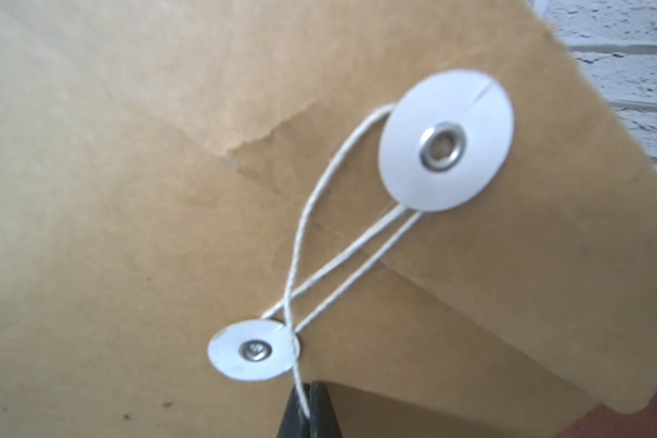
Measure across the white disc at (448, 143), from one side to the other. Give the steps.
Physical size ≈ 2.4 cm
Edge pixels: (402, 97), (488, 182)
Size in pixels = √((488 - 402)² + (182 - 97)²) = 121 px
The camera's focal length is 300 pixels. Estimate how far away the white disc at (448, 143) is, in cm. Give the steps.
Depth = focal length · physical size / size in pixels = 300 · 2.4 / 121 = 6.0 cm
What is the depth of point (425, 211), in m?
0.063
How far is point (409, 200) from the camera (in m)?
0.062
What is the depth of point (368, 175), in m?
0.061
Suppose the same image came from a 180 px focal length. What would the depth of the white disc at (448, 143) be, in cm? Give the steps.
Depth = focal length · physical size / size in pixels = 180 · 2.4 / 121 = 3.6 cm
